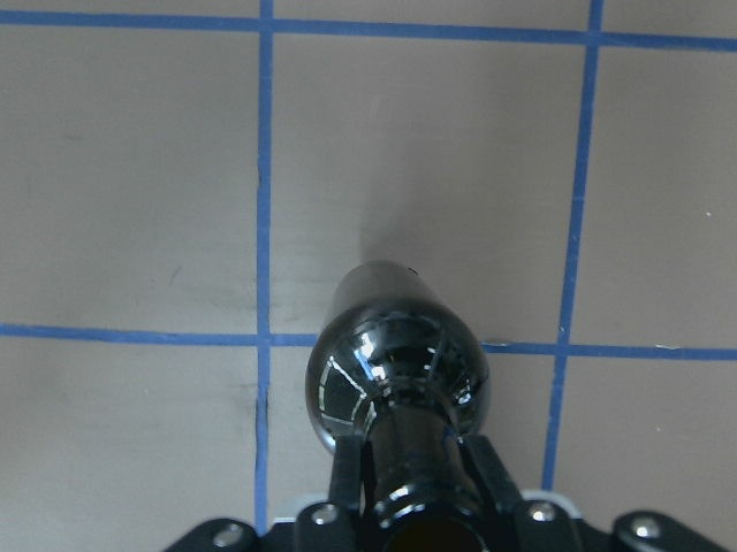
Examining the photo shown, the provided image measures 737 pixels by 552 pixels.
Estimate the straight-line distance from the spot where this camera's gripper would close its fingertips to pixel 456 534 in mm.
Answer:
39

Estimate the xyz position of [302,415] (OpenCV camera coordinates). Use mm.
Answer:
(-59, 116, 439)

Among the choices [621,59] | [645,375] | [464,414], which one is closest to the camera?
[464,414]

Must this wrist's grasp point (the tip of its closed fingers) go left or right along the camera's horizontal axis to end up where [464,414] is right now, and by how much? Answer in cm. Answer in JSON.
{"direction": "right", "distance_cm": 2.3}

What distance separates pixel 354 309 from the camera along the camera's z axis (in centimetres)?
22.3

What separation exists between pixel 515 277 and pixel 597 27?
19.5cm

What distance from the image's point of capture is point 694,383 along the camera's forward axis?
0.43m

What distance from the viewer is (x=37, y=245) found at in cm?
41.6

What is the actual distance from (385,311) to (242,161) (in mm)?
239

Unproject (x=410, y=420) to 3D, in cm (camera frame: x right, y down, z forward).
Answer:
(1.2, 4.5, 16.6)

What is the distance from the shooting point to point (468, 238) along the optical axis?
1.365 ft

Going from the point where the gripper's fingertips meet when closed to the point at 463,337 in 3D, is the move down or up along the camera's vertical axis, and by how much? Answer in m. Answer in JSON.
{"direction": "up", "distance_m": 0.033}

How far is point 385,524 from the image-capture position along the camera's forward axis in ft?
0.41

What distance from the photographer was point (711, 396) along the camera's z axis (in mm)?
437

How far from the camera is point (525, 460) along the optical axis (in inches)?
17.54

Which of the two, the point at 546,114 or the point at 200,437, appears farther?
the point at 200,437

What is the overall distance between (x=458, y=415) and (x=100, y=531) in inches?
15.90

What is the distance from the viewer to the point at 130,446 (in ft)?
1.45

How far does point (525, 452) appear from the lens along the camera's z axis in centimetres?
44.4

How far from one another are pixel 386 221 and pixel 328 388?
22.6 cm

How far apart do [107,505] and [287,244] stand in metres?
0.27

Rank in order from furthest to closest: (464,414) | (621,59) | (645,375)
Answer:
(645,375) → (621,59) → (464,414)

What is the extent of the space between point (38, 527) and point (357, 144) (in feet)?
1.39

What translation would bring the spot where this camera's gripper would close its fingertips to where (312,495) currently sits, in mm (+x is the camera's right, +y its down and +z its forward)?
(-63, 128, 290)

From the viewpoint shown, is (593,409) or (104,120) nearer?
(104,120)

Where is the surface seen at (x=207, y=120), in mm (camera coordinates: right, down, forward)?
(-125, -117, 401)
